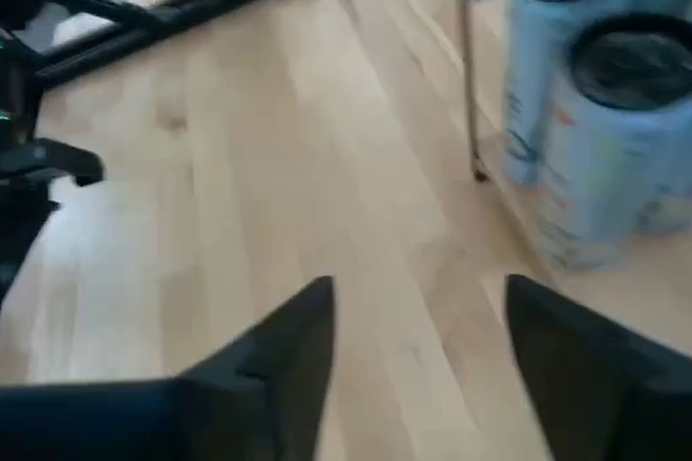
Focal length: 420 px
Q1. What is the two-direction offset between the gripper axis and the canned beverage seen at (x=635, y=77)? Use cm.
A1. right by 9.5 cm / up by 5.1 cm

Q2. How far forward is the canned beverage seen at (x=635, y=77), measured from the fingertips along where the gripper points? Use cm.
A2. approx. 8.7 cm

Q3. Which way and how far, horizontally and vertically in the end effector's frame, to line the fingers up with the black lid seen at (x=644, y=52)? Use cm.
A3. right by 10.3 cm / up by 6.1 cm

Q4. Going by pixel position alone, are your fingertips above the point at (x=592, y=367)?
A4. yes

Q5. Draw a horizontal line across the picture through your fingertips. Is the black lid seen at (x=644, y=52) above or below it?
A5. above

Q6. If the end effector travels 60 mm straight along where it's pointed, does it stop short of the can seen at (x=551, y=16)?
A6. yes

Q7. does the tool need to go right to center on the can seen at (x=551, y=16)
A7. yes

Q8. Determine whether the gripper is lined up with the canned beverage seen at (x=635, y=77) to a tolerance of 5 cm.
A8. no

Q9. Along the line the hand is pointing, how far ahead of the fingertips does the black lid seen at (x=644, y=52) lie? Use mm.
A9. approx. 97 mm

